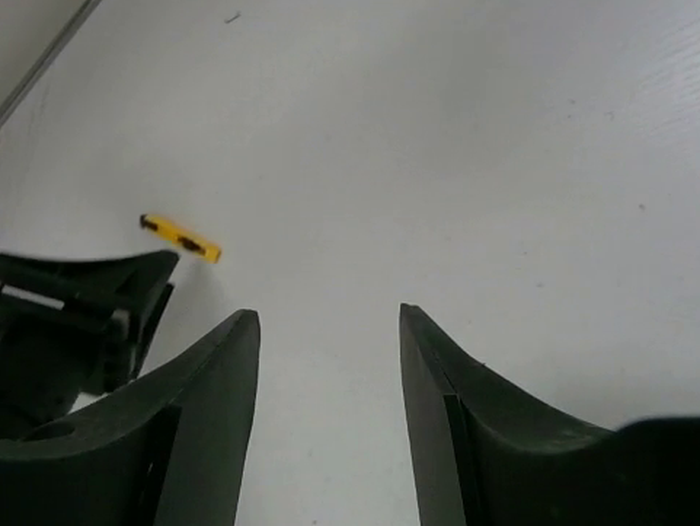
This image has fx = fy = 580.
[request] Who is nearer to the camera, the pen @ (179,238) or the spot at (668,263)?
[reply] the spot at (668,263)
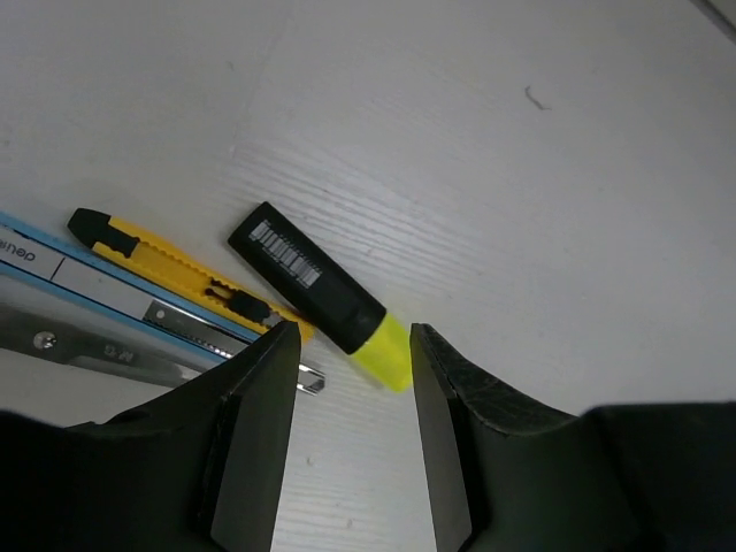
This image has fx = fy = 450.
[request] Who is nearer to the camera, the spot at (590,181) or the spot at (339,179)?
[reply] the spot at (339,179)
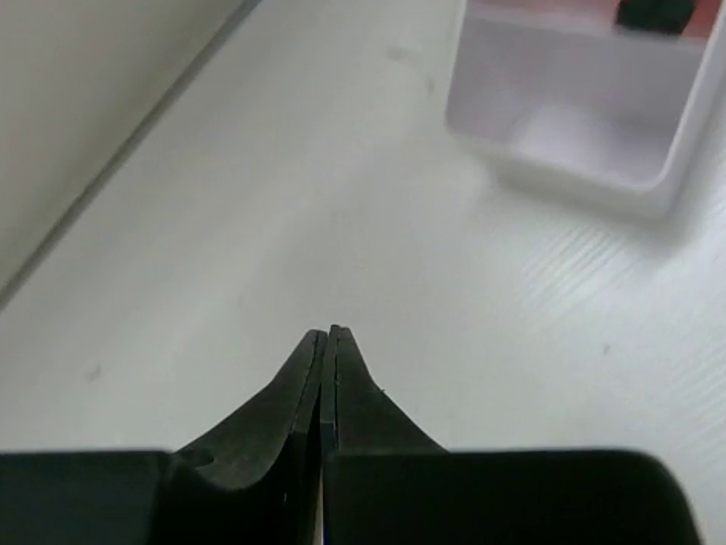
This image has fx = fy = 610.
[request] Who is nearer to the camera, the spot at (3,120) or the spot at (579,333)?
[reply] the spot at (579,333)
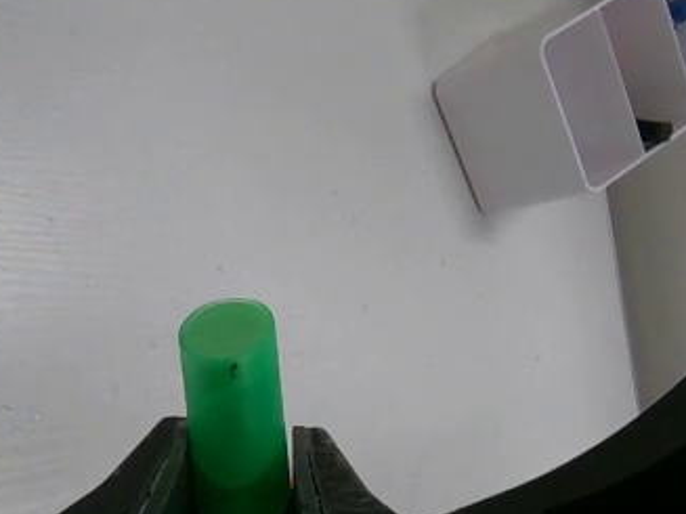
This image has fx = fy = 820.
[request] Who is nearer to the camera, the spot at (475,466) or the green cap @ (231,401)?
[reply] the green cap @ (231,401)
